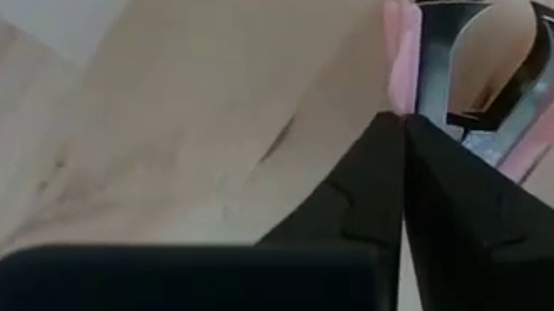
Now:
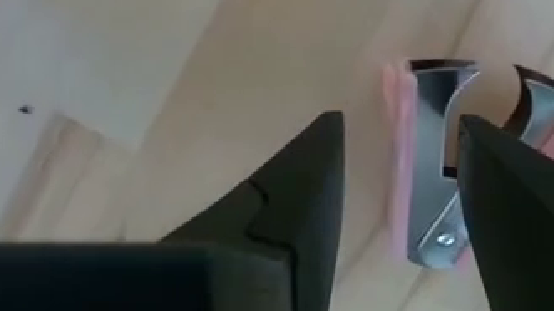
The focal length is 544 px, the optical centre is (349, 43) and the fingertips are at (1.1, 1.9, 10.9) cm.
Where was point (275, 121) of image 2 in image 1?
[250, 44]
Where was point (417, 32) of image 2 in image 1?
out of view
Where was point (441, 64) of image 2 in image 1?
out of view
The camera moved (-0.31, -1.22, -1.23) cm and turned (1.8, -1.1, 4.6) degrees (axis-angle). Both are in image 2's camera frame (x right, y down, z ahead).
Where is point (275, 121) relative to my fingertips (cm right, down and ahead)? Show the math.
In image 1: (250, 44)
Lens distortion: small
Without the rotation = (250, 44) rotated by (-1.8, 1.1, -4.6) degrees = (262, 69)
Disparity in y = 69 − 121 = -52 px
Pixels from centre = 69 − 43 = 26 px
Depth = (focal length × move down − pixels from centre × move ahead) ÷ disparity = (544 × (-1.22) − 26 × (-1.23)) ÷ (-52) = (-663.68 − (-31.98)) ÷ (-52) = -631.7 ÷ (-52) = 12.1 cm
Right of the camera = (x − centre x) × depth ÷ focal length = (275 − 349) × 12.1 ÷ 544 = -1.6 cm
Down from the camera = (y − centre y) × depth ÷ focal length = (121 − 43) × 12.1 ÷ 544 = 1.7 cm
Offset = (right, down, depth) − fingertips = (-1.6, 1.7, 12.1) − (1.1, 1.9, 10.9) = (-2.7, -0.2, 1.2) cm
Between the fingers? maybe
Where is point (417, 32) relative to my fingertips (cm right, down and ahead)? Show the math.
In image 1: out of view, so can't triangulate
Estimated depth ≈ 13.1 cm
Right of the camera = (x − centre x) × depth ÷ focal length = (417 − 349) × 13.1 ÷ 544 = 1.6 cm
Down from the camera = (y − centre y) × depth ÷ focal length = (32 − 43) × 13.1 ÷ 544 = -0.3 cm
Offset = (right, down, depth) − fingertips = (1.6, -0.3, 13.1) − (1.1, 1.9, 10.9) = (0.5, -2.2, 2.2) cm
Between the fingers? no
